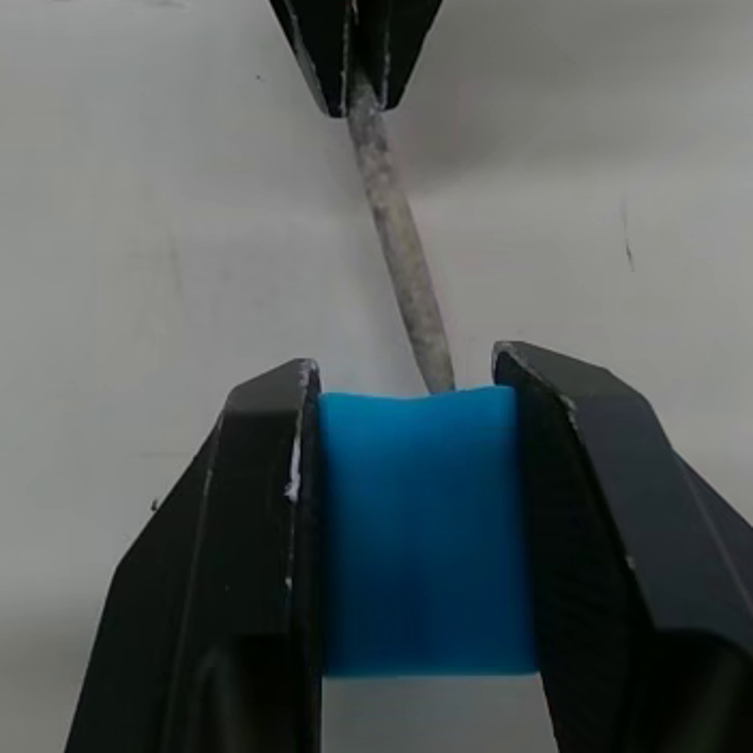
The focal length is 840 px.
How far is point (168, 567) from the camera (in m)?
0.07
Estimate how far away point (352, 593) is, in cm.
8.0
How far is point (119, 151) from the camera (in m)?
0.13
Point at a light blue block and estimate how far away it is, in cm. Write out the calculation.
Pixel: (423, 528)
Edges: (424, 397), (431, 673)
Span in pixels = √((431 − 424)² + (673 − 397)²) = 276 px
True span ≈ 2.7 cm
Distance = focal length × true span / span in pixels = 840 × 2.7 / 276 = 8.2 cm
